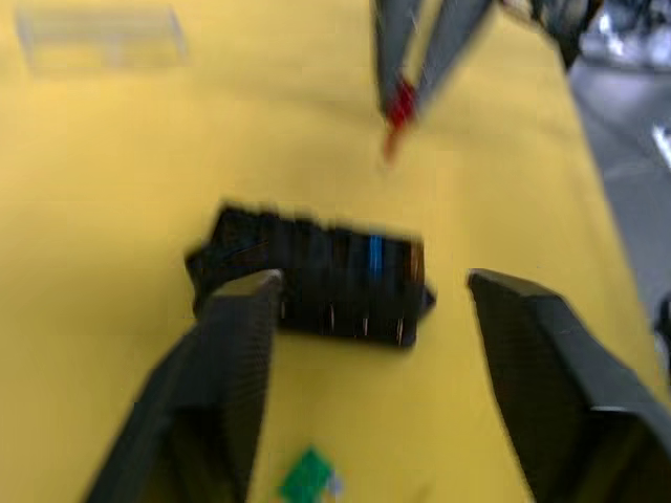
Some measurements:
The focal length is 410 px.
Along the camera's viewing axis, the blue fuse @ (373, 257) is 179 mm out.
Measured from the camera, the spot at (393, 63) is 102 mm away.
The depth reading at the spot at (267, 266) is 168 mm.
